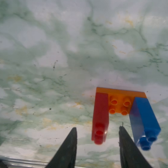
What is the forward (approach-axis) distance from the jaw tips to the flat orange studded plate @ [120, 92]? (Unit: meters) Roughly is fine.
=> 0.04m
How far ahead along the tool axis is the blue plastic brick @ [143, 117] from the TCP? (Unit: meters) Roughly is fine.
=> 0.01m
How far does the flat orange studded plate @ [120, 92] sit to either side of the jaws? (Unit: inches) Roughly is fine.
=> 1in right
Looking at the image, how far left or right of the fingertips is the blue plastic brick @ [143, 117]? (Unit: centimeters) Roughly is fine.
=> 4cm right
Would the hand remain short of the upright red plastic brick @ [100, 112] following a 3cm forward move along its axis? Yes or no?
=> No
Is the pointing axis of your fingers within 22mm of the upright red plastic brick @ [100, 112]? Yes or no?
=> Yes
